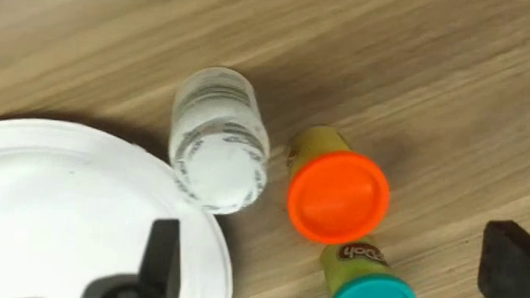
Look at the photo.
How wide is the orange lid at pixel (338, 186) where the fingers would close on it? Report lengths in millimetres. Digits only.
51

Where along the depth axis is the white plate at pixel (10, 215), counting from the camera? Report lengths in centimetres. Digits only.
33.4

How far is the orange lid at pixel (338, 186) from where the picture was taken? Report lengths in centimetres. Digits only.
28.2

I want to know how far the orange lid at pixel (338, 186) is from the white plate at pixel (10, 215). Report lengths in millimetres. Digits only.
192

